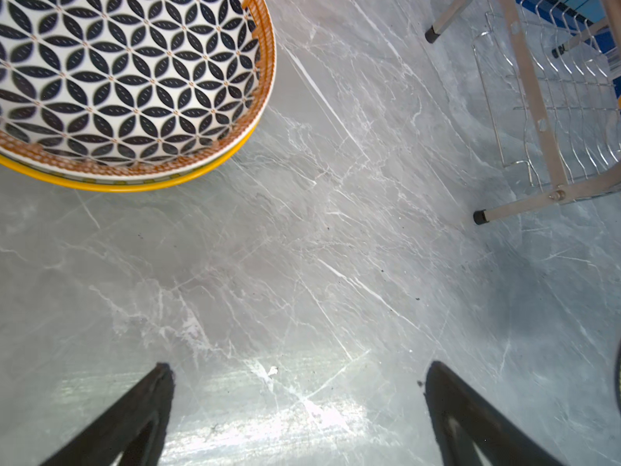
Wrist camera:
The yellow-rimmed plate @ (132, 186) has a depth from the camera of 153 mm.
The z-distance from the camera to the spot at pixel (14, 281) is 153 mm.
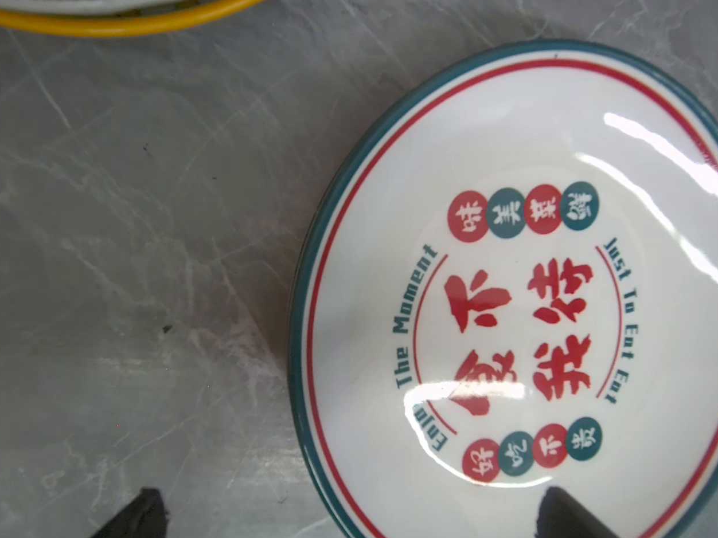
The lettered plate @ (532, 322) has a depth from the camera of 156 mm.
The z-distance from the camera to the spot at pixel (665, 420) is 163 mm.
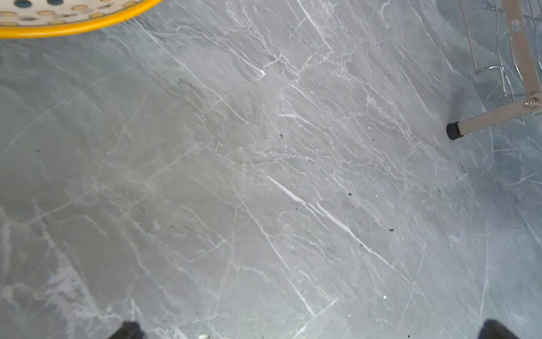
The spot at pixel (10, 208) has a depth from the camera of 162 mm.
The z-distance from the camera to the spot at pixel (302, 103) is 243 mm.
